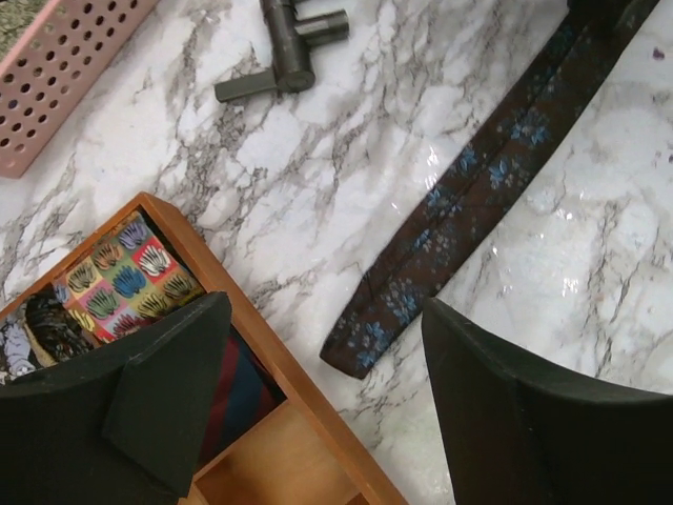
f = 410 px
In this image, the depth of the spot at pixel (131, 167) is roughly 34cm.
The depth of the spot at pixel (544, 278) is 29cm.
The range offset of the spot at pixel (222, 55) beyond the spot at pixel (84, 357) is 25cm.
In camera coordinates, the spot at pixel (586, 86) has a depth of 29cm.
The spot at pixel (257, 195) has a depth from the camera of 32cm.
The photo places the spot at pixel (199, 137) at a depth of 34cm.
